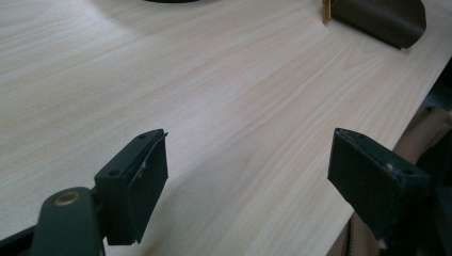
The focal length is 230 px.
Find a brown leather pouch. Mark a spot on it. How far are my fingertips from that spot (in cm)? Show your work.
Where the fingertips would meet: at (245, 143), depth ≈ 11.4 cm
Brown leather pouch: at (391, 19), depth ≈ 23.0 cm
Forward = object depth − fingertip depth = 23.0 − 11.4 = 11.6 cm
Right of the fingertips ≈ 15.6 cm
Down from the fingertips ≈ -11.6 cm
Distance = √(forward² + right² + down²) = √(11.6² + 15.6² + (-11.6)²) = 22.6 cm
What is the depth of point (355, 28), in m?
0.252
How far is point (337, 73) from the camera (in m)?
0.210
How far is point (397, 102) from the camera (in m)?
0.210
